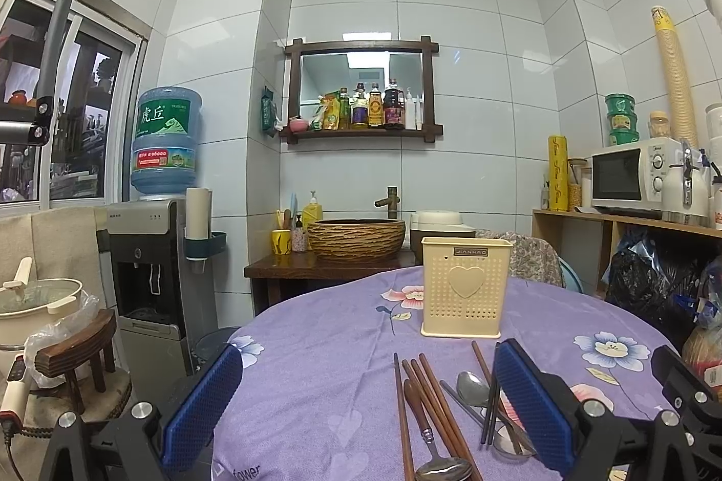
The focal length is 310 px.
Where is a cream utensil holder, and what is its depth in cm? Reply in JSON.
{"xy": [466, 274], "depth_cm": 45.7}
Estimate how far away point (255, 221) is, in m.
1.179
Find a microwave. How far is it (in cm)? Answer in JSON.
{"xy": [628, 172], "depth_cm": 80.8}
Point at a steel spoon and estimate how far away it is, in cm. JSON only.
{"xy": [440, 473], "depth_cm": 19.8}
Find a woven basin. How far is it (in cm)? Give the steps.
Location: (335, 239)
Edge pixels: (356, 219), (356, 261)
Span in the image = 261 - 219 = 42 px
Real span ~ 14.6 cm
Depth = focal length * real span / span in the image = 310 * 14.6 / 42 = 107.8 cm
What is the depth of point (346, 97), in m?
1.330
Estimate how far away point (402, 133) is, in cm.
135.4
